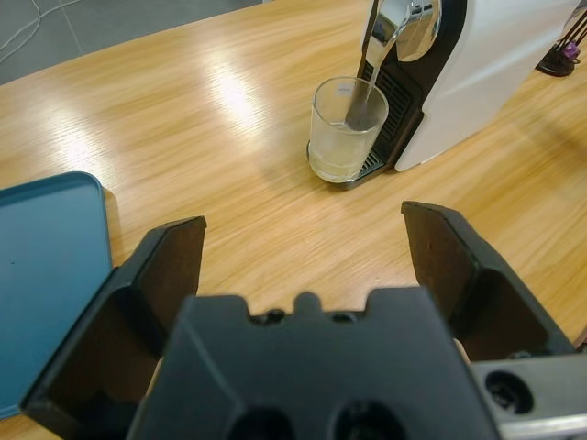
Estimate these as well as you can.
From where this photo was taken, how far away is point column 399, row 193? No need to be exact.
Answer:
~35 cm
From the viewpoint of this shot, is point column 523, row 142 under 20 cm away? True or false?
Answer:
false
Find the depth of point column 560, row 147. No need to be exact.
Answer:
~40 cm
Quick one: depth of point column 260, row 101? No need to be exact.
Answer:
~40 cm
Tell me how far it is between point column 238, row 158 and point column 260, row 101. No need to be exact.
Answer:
~11 cm
